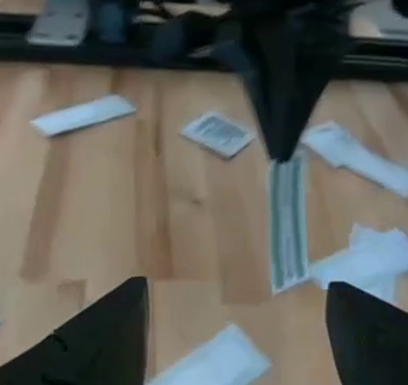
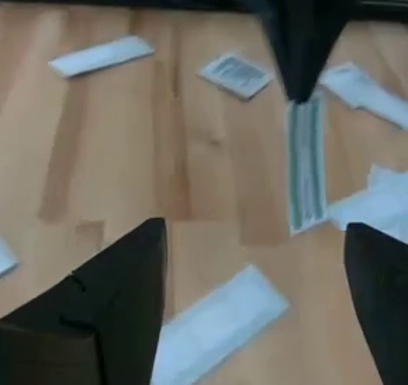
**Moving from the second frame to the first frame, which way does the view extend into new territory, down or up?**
Up.

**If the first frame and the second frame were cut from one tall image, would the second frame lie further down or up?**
Down.

